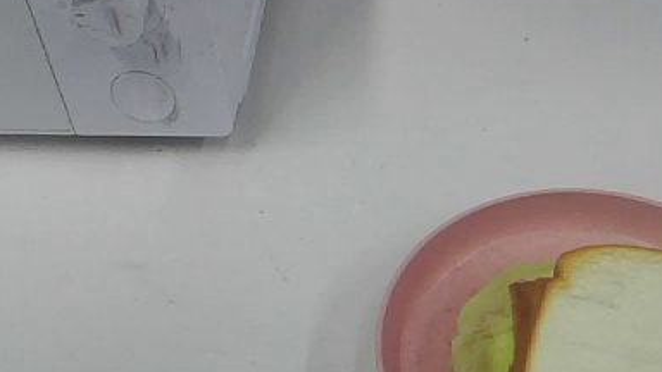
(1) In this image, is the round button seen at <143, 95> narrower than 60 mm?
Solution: yes
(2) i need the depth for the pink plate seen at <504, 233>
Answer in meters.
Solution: 0.463 m
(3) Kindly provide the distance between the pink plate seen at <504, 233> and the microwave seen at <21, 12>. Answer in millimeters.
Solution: 277 mm
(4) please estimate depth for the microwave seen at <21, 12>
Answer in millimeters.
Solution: 451 mm
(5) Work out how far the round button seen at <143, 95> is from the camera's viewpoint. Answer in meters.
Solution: 0.489 m
